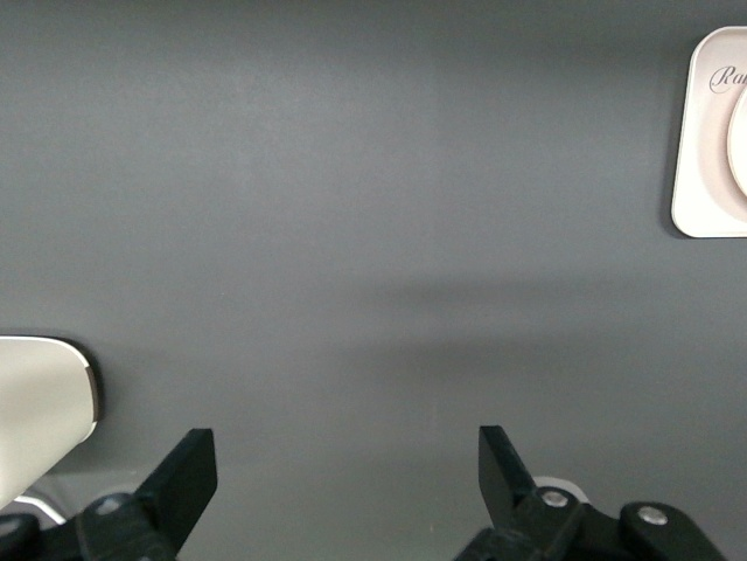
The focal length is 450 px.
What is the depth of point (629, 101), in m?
0.494
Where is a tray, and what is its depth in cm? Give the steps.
Pixel: (700, 164)
Edge pixels: (709, 34), (709, 237)
Span in pixels = 237 - 34 = 203 px
Physical span ≈ 21.8 cm
Distance from the camera = focal length * physical span / span in pixels = 450 * 21.8 / 203 = 48.3 cm
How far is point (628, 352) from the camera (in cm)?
55.8
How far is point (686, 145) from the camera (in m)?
0.503
